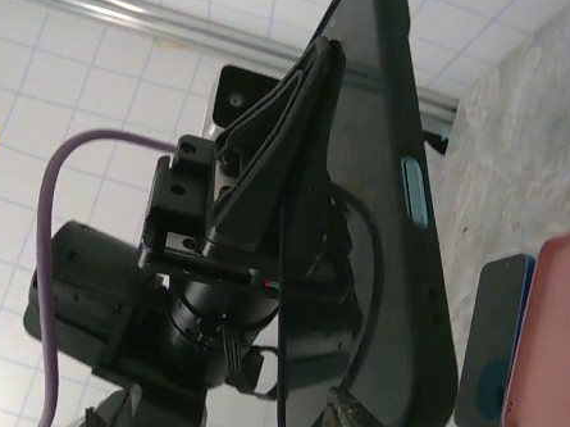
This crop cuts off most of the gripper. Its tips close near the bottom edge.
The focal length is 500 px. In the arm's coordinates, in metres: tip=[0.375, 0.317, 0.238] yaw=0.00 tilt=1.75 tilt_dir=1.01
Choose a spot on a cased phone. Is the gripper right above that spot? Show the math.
Cased phone: pixel (374, 194)
Going straight down, the gripper lands: right of the image
Offset right in the image: about 0.056 m (measured in the arm's xy plane; from this camera angle, the point appears left of the landing spot)
Offset up in the image: about 0.022 m
Image right, in the arm's axes = (cos(yaw), sin(yaw)) = (cos(0.00), sin(0.00)) = (1.000, 0.000)
Image up, in the arm's axes = (-sin(yaw), cos(yaw)) = (0.000, 1.000)
Move = offset right * image right + offset up * image up = 0.056 * (1.000, 0.000) + 0.022 * (0.000, 1.000) = (0.056, 0.022) m
New position = tip + move = (0.375, 0.317) + (0.056, 0.022) = (0.431, 0.339) m
Length of the move = sqrt(0.056^2 + 0.022^2) = 0.060 m
Lined up (within 0.02 m)? 0.060 >= 0.02, so no
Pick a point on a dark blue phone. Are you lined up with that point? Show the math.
Dark blue phone: pixel (496, 341)
Going straight down, the gripper lands: right of the image
Offset right in the image: about 0.056 m (measured in the arm's xy plane; from this camera angle, the point appears left of the landing spot)
Offset up in the image: about 0.316 m
Image right, in the arm's axes = (cos(yaw), sin(yaw)) = (cos(0.00), sin(0.00)) = (1.000, 0.000)
Image up, in the arm's axes = (-sin(yaw), cos(yaw)) = (0.000, 1.000)
Move = offset right * image right + offset up * image up = 0.056 * (1.000, 0.000) + 0.316 * (0.000, 1.000) = (0.056, 0.316) m
New position = tip + move = (0.375, 0.317) + (0.056, 0.316) = (0.431, 0.633) m
Length of the move = sqrt(0.056^2 + 0.316^2) = 0.321 m
Lined up (within 0.02 m)? 0.321 >= 0.02, so no
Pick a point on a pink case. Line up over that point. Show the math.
Pink case: pixel (568, 341)
Going straight down, the gripper lands: right of the image
Offset right in the image: about 0.064 m (measured in the arm's xy plane; from this camera angle, the point appears left of the landing spot)
Offset up in the image: about 0.243 m
Image right, in the arm's axes = (cos(yaw), sin(yaw)) = (cos(0.00), sin(0.00)) = (1.000, 0.000)
Image up, in the arm's axes = (-sin(yaw), cos(yaw)) = (0.000, 1.000)
Move = offset right * image right + offset up * image up = 0.064 * (1.000, 0.000) + 0.243 * (0.000, 1.000) = (0.064, 0.243) m
New position = tip + move = (0.375, 0.317) + (0.064, 0.243) = (0.439, 0.560) m
Length of the move = sqrt(0.064^2 + 0.243^2) = 0.251 m
Lined up to begin with (within 0.02 m)? 0.251 >= 0.02, so no
